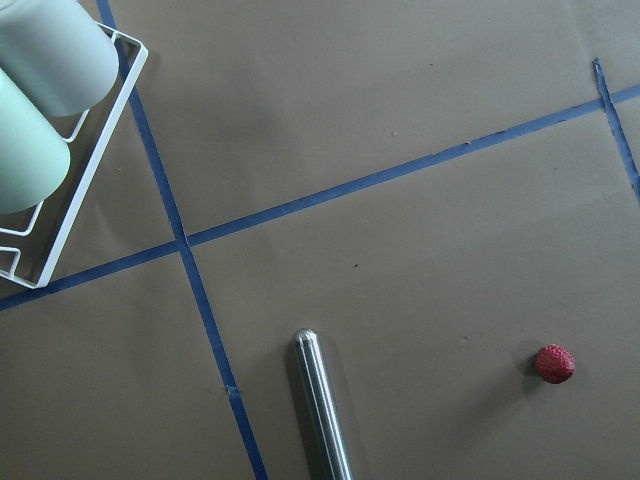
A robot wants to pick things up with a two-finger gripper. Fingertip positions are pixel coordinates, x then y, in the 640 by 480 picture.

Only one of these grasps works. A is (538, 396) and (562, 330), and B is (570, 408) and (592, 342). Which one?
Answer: A

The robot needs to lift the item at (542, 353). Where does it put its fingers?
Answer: [[512, 343], [581, 380]]

